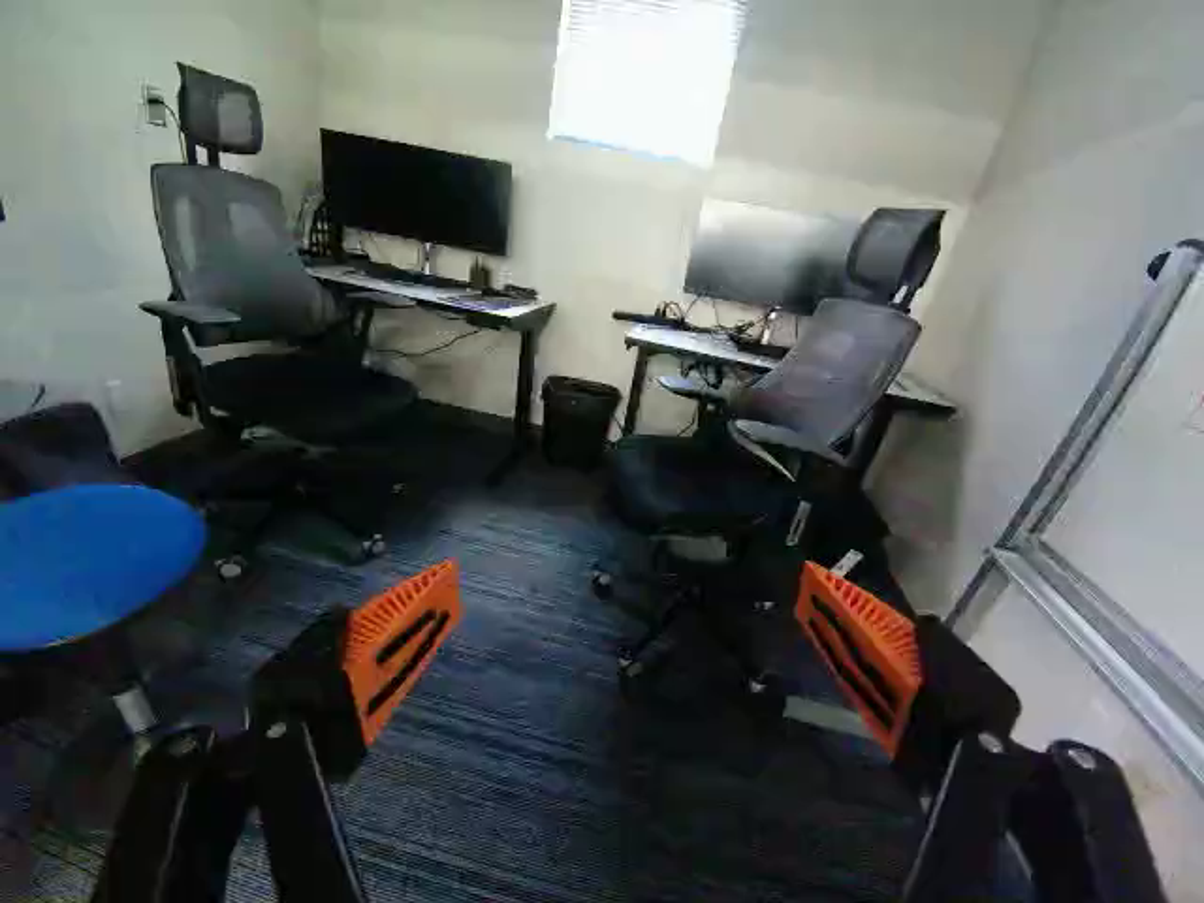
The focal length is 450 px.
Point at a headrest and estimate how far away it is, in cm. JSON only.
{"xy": [219, 108], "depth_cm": 111.3}
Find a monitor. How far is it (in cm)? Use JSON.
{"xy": [399, 189], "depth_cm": 190.4}
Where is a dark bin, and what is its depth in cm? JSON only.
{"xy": [578, 405], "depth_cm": 214.4}
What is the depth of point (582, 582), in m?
1.560
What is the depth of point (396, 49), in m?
1.865
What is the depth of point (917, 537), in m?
1.699
